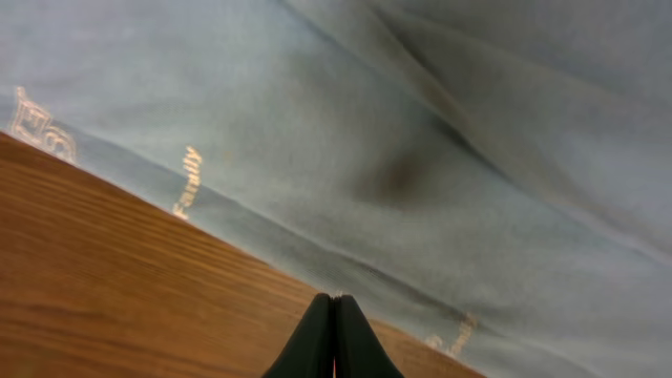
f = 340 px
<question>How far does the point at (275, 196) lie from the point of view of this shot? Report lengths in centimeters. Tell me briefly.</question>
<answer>Roughly 13.9 cm.</answer>
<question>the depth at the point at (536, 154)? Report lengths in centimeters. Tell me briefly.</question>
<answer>Roughly 11.2 cm from the viewpoint.</answer>
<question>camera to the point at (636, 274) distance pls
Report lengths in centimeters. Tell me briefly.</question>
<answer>11.7 cm from the camera.</answer>
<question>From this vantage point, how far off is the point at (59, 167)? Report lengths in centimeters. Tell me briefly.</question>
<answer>16.4 cm from the camera.</answer>
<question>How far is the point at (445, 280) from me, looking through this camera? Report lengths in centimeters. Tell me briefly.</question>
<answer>The depth is 13.5 cm.</answer>
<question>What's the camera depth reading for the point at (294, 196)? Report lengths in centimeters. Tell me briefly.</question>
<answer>About 13.7 cm.</answer>
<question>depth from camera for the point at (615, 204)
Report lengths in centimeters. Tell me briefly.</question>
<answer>Around 11.1 cm.</answer>
